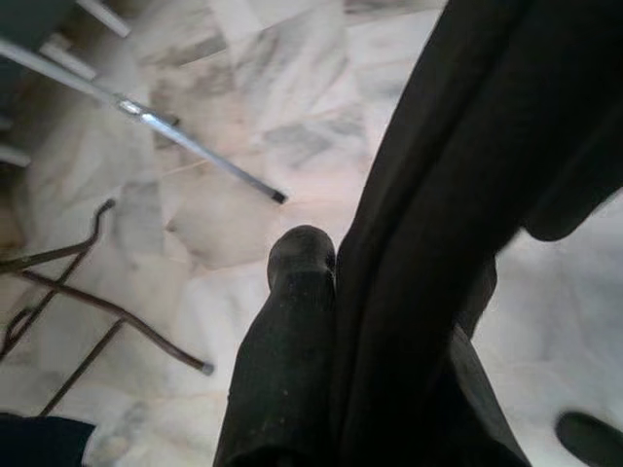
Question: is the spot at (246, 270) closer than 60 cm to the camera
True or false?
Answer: false

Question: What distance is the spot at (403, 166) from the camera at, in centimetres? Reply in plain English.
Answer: From the lens, the spot at (403, 166) is about 7.3 cm away.

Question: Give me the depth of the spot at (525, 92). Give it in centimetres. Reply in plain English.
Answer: The spot at (525, 92) sits 5.8 cm from the camera.

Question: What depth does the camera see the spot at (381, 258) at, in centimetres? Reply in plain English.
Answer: In this image, the depth of the spot at (381, 258) is roughly 7.6 cm.

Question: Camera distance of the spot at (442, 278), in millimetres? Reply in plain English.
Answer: Along the camera's viewing axis, the spot at (442, 278) is 70 mm out.

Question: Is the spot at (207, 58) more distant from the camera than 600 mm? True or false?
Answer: true

